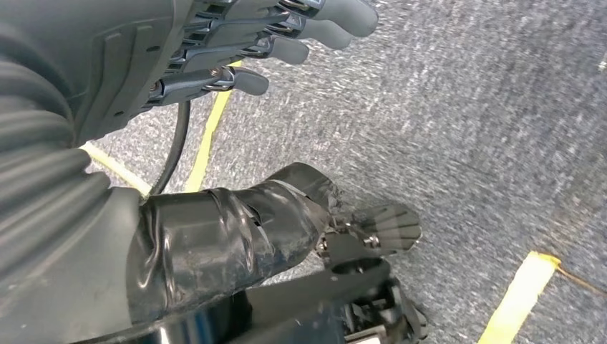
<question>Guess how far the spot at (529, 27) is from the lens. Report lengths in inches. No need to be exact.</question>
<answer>Looks like 12 inches.</answer>
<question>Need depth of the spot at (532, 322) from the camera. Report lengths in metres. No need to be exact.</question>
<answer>The camera is 0.32 metres from the spot at (532, 322).</answer>
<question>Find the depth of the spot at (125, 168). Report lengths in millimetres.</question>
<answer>Roughly 562 millimetres from the viewpoint.</answer>
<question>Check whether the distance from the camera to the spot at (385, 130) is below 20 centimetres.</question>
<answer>No</answer>
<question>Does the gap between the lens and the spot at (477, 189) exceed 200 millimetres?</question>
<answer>Yes</answer>
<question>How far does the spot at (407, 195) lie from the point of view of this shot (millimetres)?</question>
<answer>365 millimetres from the camera.</answer>
